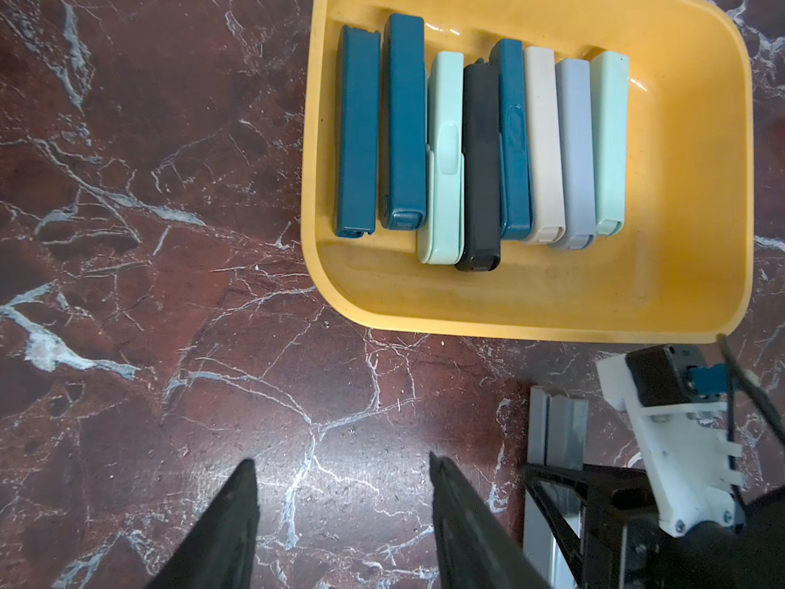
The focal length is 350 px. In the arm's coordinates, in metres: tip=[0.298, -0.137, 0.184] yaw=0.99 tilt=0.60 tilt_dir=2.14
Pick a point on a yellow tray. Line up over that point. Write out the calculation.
Yellow tray: pixel (658, 284)
Going straight down, the gripper lands at: (282, 363)
Gap right in the image ~ 0.341 m
Gap up in the image ~ 0.056 m
Image right, in the arm's axes = (cos(yaw), sin(yaw)) = (cos(0.99), sin(0.99)) = (0.549, 0.836)
Image up, in the arm's axes = (-sin(yaw), cos(yaw)) = (-0.836, 0.549)
Move = gap right * image right + gap up * image up = 0.341 * (0.549, 0.836) + 0.056 * (-0.836, 0.549) = (0.140, 0.316) m
Goal = tip + move = (0.298, -0.137) + (0.140, 0.316) = (0.438, 0.179) m
Length of the move = sqrt(0.140**2 + 0.316**2) = 0.346 m
Lined up before the move (within 0.02 m)? 0.346 >= 0.02, so no
